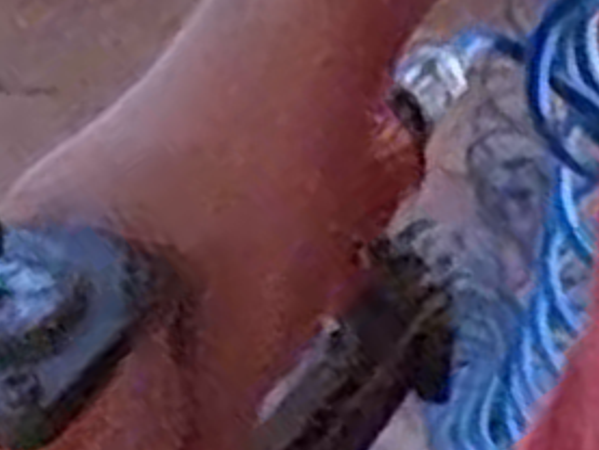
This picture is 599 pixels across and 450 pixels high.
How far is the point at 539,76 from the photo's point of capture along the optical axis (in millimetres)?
581

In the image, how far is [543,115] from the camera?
59.1cm

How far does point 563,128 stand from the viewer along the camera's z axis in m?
0.595

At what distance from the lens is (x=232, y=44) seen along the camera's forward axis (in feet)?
1.385

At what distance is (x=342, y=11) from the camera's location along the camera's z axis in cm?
43.1
